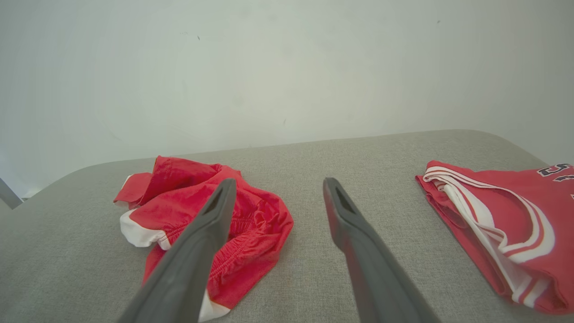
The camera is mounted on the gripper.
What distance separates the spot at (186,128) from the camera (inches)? 25.6
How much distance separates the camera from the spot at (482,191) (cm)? 23.7
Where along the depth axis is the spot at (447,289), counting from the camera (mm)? 178
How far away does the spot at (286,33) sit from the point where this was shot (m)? 0.504
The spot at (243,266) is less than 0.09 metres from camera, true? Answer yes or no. No
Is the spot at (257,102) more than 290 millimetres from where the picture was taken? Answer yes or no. Yes
